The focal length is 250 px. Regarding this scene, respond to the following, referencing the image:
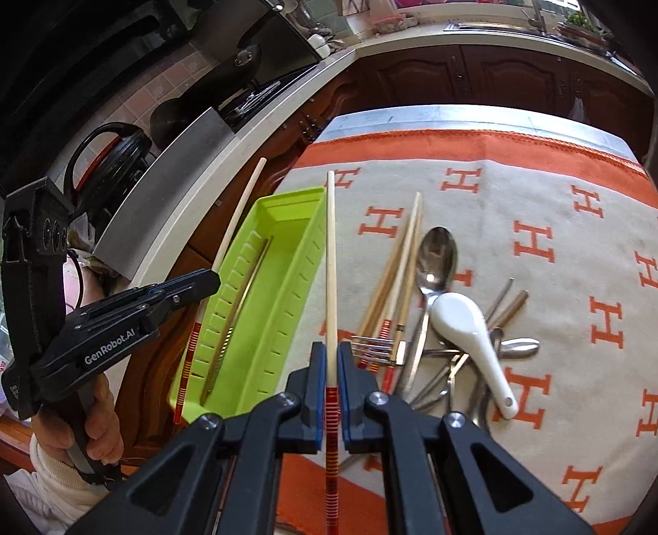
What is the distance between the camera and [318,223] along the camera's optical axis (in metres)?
0.274

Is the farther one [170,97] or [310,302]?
[170,97]

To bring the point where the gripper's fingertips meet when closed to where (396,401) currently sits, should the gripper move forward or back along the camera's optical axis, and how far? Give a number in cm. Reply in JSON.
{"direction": "back", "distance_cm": 5.3}

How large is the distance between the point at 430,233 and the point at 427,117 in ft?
0.972

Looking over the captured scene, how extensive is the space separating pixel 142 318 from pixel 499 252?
0.279 metres

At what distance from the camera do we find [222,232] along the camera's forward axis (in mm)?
431

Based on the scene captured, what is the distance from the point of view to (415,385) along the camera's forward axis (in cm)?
18.3

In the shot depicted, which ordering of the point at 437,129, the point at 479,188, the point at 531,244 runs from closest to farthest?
the point at 531,244
the point at 479,188
the point at 437,129

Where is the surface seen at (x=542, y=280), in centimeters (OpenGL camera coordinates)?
(19.2, 0.3, -16.7)

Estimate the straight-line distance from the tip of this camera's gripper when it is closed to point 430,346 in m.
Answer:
0.105

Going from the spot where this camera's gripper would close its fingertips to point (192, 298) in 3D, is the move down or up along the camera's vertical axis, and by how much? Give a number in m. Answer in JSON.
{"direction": "up", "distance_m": 0.026}

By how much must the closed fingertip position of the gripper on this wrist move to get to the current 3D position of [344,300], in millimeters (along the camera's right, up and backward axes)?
(13, 20, -122)

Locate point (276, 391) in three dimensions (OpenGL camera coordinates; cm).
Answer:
(-5.4, -10.9, -23.3)

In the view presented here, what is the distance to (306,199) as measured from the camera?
0.306 metres

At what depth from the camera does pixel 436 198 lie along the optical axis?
0.261m

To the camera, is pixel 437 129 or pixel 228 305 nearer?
pixel 228 305

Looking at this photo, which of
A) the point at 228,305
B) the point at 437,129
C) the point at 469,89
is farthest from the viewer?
the point at 469,89

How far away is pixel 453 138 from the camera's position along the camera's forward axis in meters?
0.297

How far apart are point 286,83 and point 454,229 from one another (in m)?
0.662

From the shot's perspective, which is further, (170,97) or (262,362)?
(170,97)

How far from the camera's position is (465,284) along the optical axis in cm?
20.3

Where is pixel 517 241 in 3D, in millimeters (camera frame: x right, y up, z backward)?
(184, 42, -195)

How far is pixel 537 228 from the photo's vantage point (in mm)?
188

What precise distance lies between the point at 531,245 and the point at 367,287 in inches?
6.94

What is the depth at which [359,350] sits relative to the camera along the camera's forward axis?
0.212 meters

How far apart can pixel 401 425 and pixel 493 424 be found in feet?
0.467

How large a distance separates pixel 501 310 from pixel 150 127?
107.0cm
